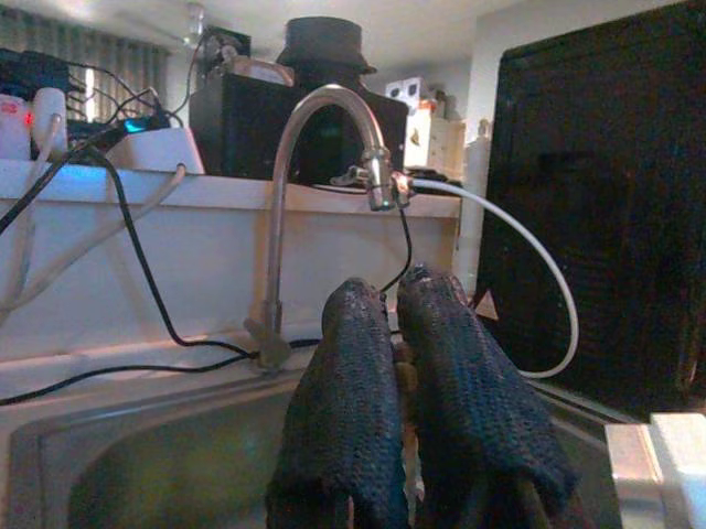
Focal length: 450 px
Ranking the point at (x=671, y=133) and the point at (x=522, y=155) by distance from the camera, which comes out farther? -> the point at (x=522, y=155)
Tell me how far it is between the point at (x=259, y=400) and the point at (x=522, y=155). In cm, please. No need to be exact. -> approximately 45 centimetres
Find the distance between the point at (x=259, y=400) and the camera. In cm, please. No need to be exact. -> approximately 50 centimetres
Checking: how far is the point at (x=38, y=63) from my camera right now? In cm, please. No need to be exact. -> approximately 43 centimetres
